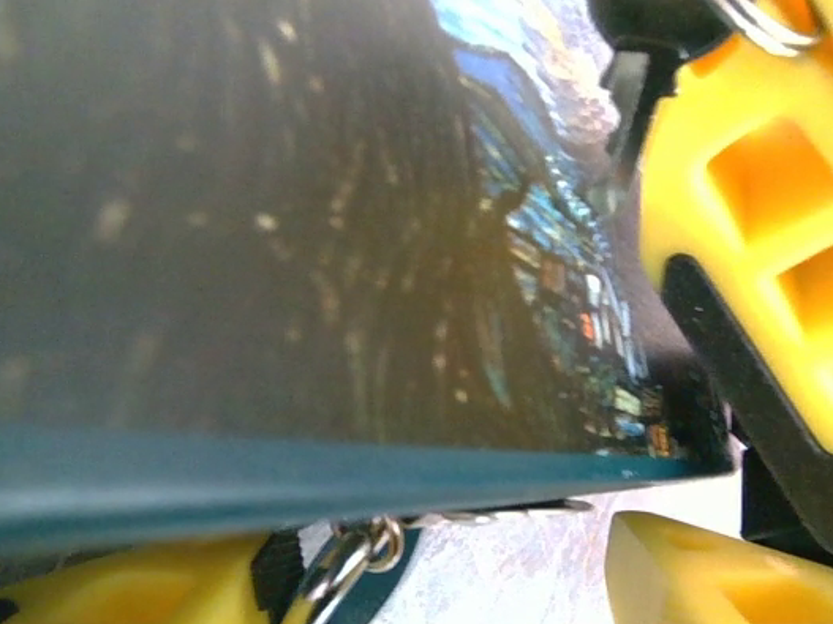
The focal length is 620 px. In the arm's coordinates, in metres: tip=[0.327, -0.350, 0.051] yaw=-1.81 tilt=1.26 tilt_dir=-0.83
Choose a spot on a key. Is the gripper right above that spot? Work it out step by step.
Key: at (656, 18)
Spot straight below the gripper: (450, 541)
Gap right in the picture: about -0.041 m (measured in the arm's xy plane; from this camera angle, the point appears right of the landing spot)
Gap up in the picture: about 0.038 m
Picture right, in the arm's axes = (cos(yaw), sin(yaw)) = (cos(-1.81), sin(-1.81)) = (-0.237, -0.972)
Picture up, in the arm's axes = (-sin(yaw), cos(yaw)) = (0.972, -0.237)
Move = gap right * picture right + gap up * picture up = -0.041 * (-0.237, -0.972) + 0.038 * (0.972, -0.237) = (0.047, 0.031) m
New position = tip + move = (0.327, -0.350) + (0.047, 0.031) = (0.374, -0.319) m
Length of the move = sqrt(0.047^2 + 0.031^2) = 0.056 m
Lined up (within 0.02 m)? 0.056 >= 0.02, so no
